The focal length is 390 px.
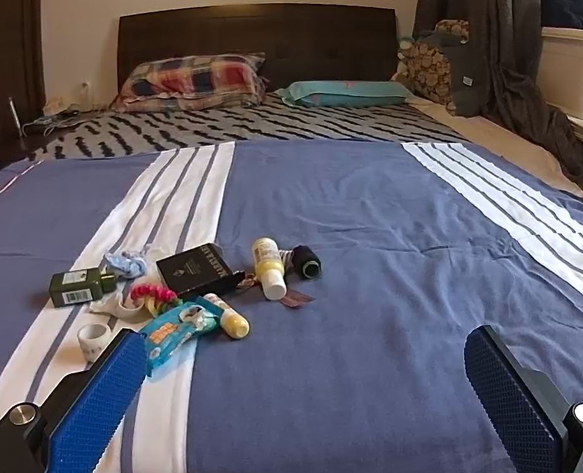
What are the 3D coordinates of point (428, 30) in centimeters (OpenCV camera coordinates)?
(71.7, -108.3, 176.9)

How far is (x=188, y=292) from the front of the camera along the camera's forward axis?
0.386 m

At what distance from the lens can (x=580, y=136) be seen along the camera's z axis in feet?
3.051

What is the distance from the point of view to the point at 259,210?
1.998 ft

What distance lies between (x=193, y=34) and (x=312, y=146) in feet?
4.084

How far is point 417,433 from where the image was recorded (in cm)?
25.5

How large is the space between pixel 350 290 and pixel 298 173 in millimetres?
416

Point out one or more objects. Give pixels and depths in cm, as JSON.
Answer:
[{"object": "wrapper", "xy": [177, 331], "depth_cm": 32.1}, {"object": "bedspread", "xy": [398, 252], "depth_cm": 49.9}]

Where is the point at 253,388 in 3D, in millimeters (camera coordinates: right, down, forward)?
(-30, 120, 294)

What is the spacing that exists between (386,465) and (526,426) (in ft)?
0.695

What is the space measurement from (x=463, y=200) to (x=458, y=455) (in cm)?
52.2

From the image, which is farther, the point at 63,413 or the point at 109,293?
the point at 109,293

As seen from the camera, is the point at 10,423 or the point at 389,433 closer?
the point at 10,423

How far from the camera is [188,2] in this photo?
1.720 metres

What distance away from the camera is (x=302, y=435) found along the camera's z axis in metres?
0.258

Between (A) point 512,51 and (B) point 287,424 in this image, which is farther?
(A) point 512,51

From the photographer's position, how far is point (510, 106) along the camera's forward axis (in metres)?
1.197

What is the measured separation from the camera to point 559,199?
67.6 centimetres
